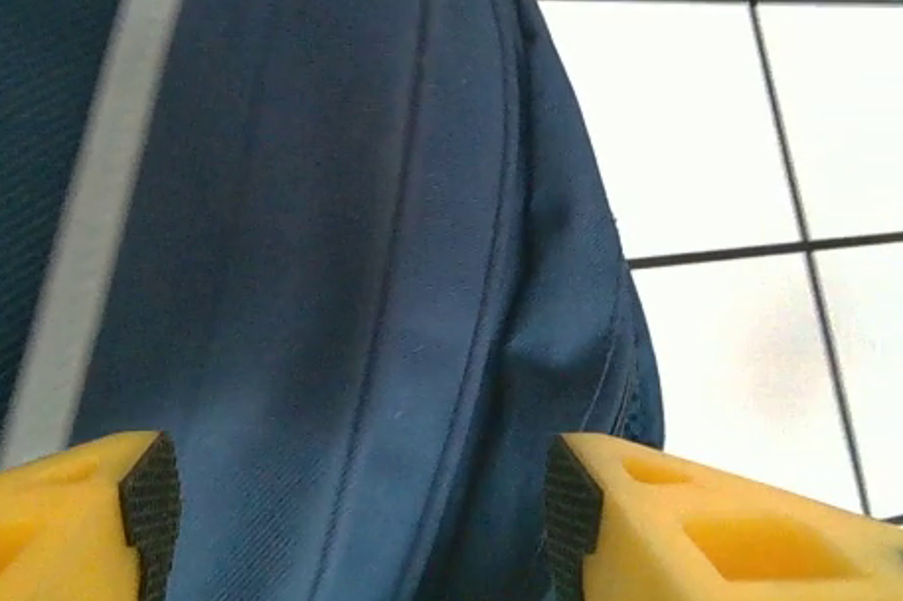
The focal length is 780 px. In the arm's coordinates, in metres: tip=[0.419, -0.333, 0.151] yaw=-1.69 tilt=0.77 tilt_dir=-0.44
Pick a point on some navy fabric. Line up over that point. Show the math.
Navy fabric: pixel (315, 301)
Going straight down, the gripper lands at: (266, 440)
Error right in the picture ≈ 0.009 m
Error up in the picture ≈ 0.027 m
Picture right, in the arm's axes = (cos(yaw), sin(yaw)) = (cos(-1.69), sin(-1.69)) = (-0.119, -0.993)
Picture up, in the arm's axes = (-sin(yaw), cos(yaw)) = (0.993, -0.119)
Move = error right * picture right + error up * picture up = 0.009 * (-0.119, -0.993) + 0.027 * (0.993, -0.119) = (0.026, -0.012) m
Goal = tip + move = (0.419, -0.333) + (0.026, -0.012) = (0.445, -0.345) m
Distance to move = sqrt(0.026^2 + (-0.012)^2) = 0.029 m
Lined up before moving (within 0.02 m)? 0.029 >= 0.02, so no
